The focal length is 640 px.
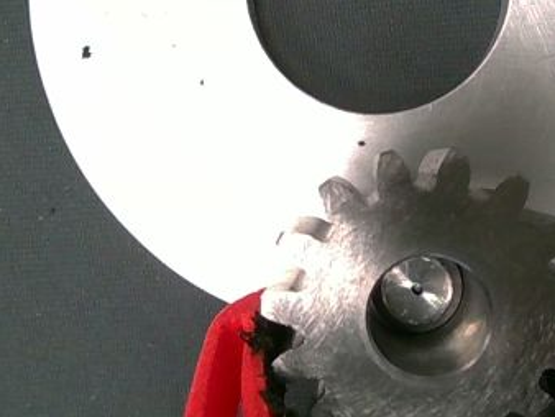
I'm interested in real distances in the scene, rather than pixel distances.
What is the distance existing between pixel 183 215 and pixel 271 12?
1.74 inches

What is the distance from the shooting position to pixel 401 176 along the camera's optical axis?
77mm

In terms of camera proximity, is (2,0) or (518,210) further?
(2,0)

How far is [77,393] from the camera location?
0.14 metres

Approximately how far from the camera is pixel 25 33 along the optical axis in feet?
0.44

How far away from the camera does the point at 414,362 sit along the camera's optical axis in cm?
8.0

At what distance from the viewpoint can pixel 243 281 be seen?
0.13 meters

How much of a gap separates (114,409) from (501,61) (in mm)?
106

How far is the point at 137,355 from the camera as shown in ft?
0.45

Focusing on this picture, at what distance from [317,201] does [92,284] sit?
5.1cm

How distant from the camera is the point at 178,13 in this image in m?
0.12

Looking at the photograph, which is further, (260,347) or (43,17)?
(43,17)

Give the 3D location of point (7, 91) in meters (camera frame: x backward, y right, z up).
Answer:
(-0.136, -0.055, 0.024)

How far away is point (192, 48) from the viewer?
12.4 centimetres

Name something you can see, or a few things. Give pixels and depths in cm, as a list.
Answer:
- flat shiny silver disc (176,138): 12.7 cm
- small silvery-grey metal spur gear (429,312): 8.9 cm

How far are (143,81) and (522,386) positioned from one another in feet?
0.29

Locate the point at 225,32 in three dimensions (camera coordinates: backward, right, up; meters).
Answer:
(-0.123, -0.010, 0.034)
